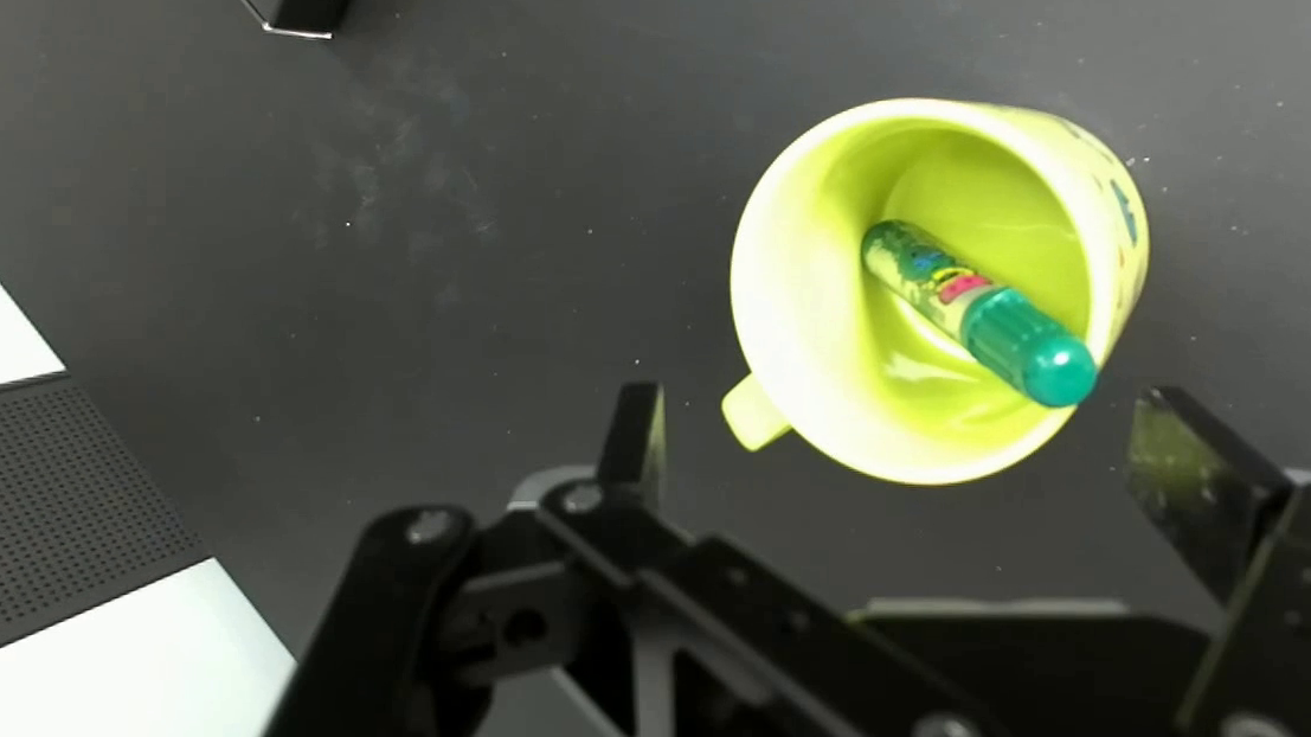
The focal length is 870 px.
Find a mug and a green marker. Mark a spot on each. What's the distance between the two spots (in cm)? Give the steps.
Mug: at (794, 287), depth ≈ 23.0 cm
Green marker: at (971, 312), depth ≈ 19.2 cm
Difference in the image plane ≈ 3.7 cm
Depth difference = 23.0 − 19.2 = 3.8 cm
Total distance = √(difference in the image plane² + depth difference²) = √(3.7² + 3.8²) = 5.3 cm
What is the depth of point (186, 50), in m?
0.472
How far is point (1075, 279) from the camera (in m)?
0.264
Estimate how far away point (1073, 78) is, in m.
0.257
